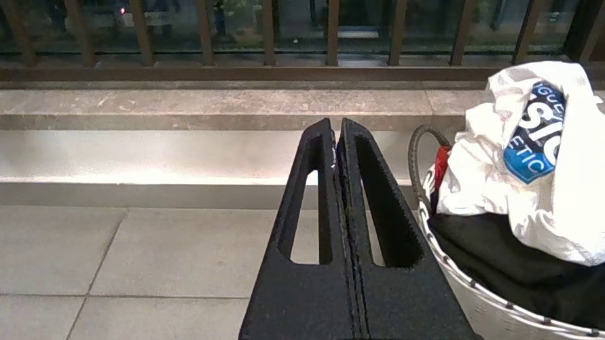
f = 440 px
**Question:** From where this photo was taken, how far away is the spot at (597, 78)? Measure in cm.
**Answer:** 90.0 cm, roughly.

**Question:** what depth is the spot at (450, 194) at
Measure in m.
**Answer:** 0.599 m from the camera.

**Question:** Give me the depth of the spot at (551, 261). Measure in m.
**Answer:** It's roughly 0.533 m from the lens.

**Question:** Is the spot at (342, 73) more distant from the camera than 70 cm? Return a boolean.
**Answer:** True

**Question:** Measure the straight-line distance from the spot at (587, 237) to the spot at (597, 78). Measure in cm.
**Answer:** They're about 55.0 cm apart.

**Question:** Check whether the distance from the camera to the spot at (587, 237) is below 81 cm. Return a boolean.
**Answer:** True

